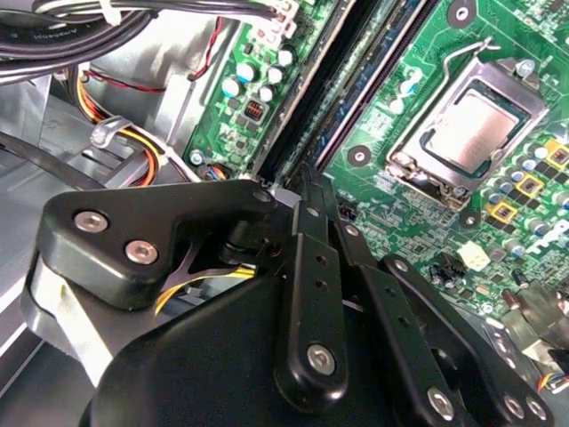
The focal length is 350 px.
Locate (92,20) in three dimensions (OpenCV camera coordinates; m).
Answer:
(-0.061, -0.061, 0.112)

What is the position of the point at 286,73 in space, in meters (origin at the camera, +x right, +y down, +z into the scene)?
(0.001, -0.061, 0.157)

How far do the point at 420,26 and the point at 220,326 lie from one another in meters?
0.148

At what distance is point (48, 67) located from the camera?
11.4cm

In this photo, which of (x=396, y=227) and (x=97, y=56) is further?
(x=396, y=227)

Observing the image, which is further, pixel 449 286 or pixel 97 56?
pixel 449 286

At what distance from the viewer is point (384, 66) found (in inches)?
6.21

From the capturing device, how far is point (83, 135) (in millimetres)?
161

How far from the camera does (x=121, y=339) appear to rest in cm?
6.9

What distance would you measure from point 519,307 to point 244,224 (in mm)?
197

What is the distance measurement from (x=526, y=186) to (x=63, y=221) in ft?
0.662

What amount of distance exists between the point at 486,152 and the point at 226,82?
130 mm

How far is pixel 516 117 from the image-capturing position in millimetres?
164

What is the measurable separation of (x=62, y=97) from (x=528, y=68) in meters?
0.215

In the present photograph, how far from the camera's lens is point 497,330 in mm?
236

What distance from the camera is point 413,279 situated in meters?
0.116

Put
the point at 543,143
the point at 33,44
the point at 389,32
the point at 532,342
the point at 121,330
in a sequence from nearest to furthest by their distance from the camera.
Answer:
the point at 121,330, the point at 33,44, the point at 389,32, the point at 543,143, the point at 532,342

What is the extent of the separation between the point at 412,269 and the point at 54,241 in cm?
10.7

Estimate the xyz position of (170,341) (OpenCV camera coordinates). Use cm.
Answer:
(-2.0, 2.3, 6.3)

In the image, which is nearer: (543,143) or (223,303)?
(223,303)

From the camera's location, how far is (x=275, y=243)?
0.116 metres

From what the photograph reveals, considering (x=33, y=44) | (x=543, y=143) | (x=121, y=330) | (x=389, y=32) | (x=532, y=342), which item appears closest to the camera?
(x=121, y=330)

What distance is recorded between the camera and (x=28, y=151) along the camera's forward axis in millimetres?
121
